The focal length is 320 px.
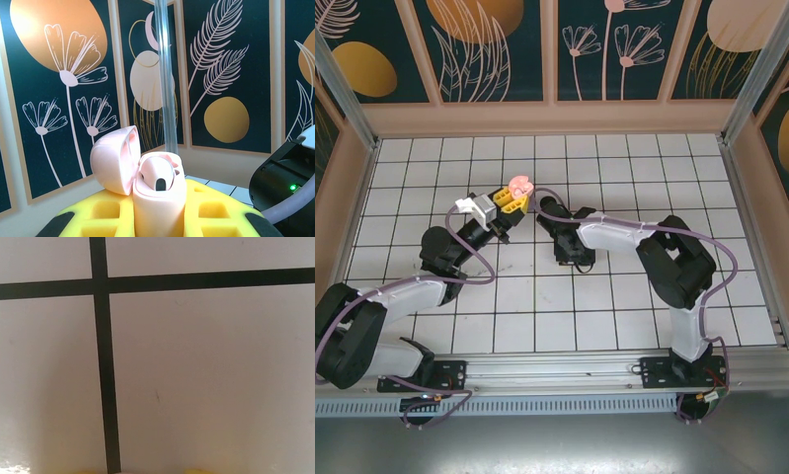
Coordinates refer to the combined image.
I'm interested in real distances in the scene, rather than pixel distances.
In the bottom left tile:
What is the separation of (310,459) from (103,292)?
7.7cm

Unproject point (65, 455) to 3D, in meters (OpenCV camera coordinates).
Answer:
(-0.026, 0.029, 0.089)

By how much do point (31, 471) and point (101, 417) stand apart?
26mm

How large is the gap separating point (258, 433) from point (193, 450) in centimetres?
1.9

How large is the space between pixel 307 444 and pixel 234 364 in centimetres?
3.4

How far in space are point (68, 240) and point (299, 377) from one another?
0.233ft

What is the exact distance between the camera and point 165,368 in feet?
0.287

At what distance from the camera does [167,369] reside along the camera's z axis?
0.088 meters

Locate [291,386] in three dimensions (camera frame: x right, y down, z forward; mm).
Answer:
(37, 9, 92)

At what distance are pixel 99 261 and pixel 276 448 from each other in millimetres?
72

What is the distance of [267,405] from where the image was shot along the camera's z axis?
9.3 cm

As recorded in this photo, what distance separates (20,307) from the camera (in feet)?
0.263

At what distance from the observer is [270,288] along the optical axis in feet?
0.283

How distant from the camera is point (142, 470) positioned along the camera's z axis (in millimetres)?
93

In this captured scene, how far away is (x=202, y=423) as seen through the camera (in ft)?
0.301

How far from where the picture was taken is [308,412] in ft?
0.310

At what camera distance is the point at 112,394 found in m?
0.087

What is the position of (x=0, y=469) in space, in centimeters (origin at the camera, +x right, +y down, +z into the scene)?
(-4.5, 3.3, 8.8)
